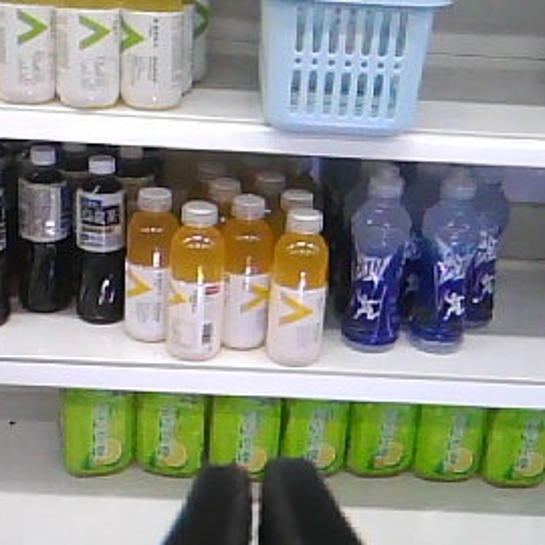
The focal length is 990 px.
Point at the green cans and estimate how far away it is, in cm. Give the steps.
Pixel: (311, 441)
Endpoints: (283, 431), (345, 439)
Size in the image = √((345 - 283)² + (439 - 431)²) = 63 px
Actual size ≈ 8.8 cm
Depth = focal length × actual size / size in the image = 990 × 8.8 / 63 = 138.3 cm
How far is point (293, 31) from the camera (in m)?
0.972
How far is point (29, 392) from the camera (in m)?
1.464
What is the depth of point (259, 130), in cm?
104.5
